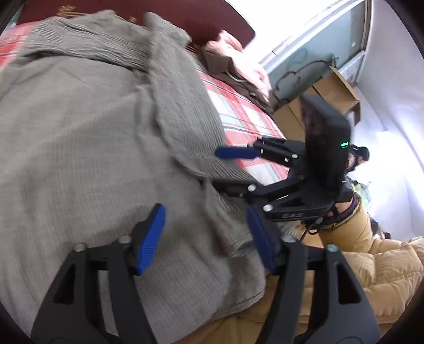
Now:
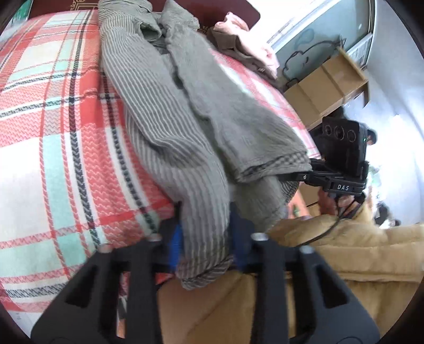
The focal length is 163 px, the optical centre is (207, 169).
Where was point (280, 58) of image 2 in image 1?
[272, 80]
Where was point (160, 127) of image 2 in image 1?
moved
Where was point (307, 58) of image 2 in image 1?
[298, 78]
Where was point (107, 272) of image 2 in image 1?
on the gripper
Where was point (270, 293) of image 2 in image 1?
on the gripper
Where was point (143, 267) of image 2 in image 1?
on the gripper
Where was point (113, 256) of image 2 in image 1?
on the gripper
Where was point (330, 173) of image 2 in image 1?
moved
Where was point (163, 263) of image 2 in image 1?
on the gripper
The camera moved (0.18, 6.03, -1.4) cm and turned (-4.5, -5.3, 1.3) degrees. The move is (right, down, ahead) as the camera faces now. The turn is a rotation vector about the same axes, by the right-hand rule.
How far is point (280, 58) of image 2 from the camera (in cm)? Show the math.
In image 1: (272, 80)
Lens distortion: too large to triangulate
Estimated depth ≈ 75.1 cm
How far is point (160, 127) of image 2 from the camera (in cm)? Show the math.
In image 1: it moved, so can't triangulate
Estimated depth ≈ 12.4 cm
